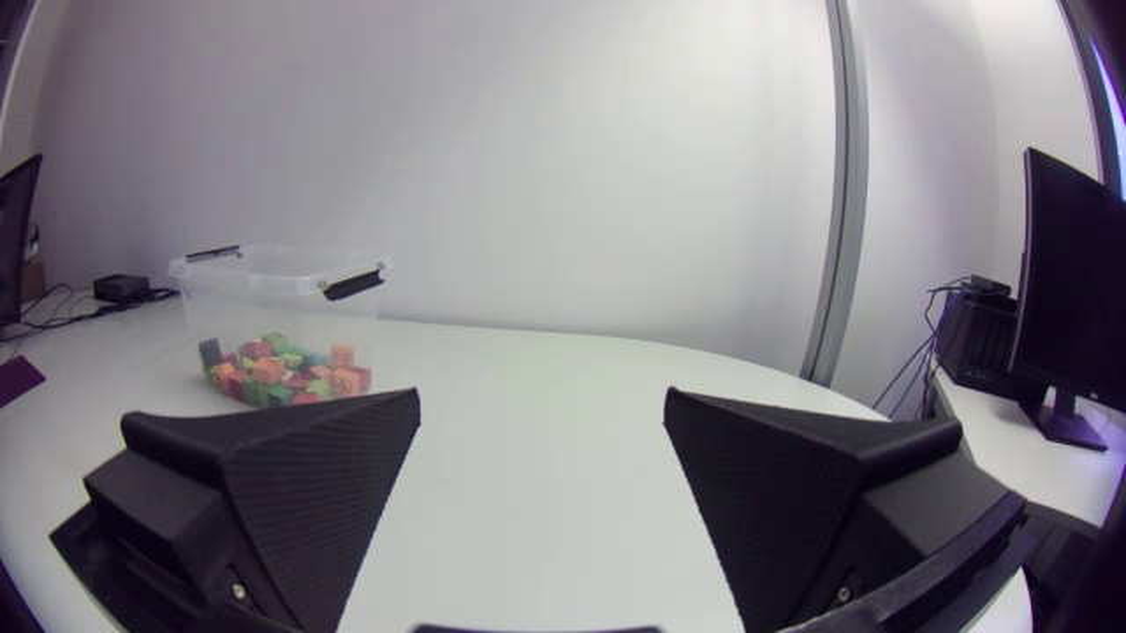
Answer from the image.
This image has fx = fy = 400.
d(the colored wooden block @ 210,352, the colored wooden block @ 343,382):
20 cm.
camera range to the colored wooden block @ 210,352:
38 cm.
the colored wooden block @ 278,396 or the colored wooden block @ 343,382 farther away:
The colored wooden block @ 343,382.
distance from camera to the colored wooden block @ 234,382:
38 cm.
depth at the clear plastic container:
34 cm.
